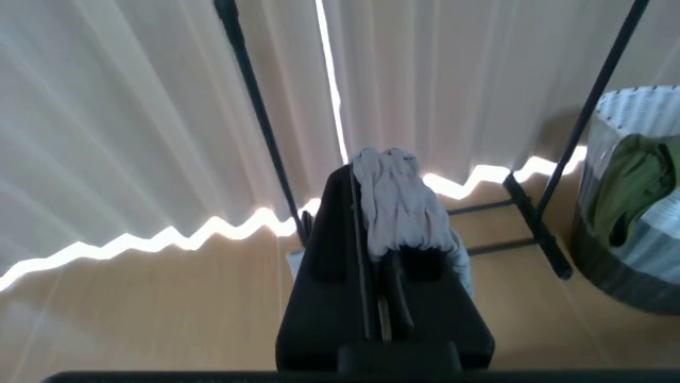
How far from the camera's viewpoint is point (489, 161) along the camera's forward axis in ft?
4.08

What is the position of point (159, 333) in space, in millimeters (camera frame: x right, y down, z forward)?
(-565, 452, 1086)

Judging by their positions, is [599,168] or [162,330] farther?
[162,330]

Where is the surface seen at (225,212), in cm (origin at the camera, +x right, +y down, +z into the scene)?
(-39.9, 7.8, 122.3)

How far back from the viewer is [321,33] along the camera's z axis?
0.80m

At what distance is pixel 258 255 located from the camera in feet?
4.00

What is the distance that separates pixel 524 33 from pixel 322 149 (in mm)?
625

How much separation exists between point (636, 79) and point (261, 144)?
1134 millimetres

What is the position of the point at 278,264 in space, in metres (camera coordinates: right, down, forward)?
(-0.206, 0.253, 1.187)

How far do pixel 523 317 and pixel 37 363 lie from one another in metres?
1.48

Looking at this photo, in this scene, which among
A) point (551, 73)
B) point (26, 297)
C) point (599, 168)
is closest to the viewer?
point (599, 168)

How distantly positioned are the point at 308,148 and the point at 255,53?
0.34 meters

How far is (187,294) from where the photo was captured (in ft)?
3.82

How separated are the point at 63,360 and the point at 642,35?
1933 mm

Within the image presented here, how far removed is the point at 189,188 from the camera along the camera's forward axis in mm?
1182

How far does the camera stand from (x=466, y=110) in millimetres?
1038

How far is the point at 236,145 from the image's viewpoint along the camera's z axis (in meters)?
1.05

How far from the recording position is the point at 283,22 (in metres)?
0.80

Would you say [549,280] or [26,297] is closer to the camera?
[549,280]

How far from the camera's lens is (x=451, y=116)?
105.9cm

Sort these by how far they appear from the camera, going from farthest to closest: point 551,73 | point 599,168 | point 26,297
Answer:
point 26,297 → point 551,73 → point 599,168

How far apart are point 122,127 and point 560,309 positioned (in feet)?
4.31
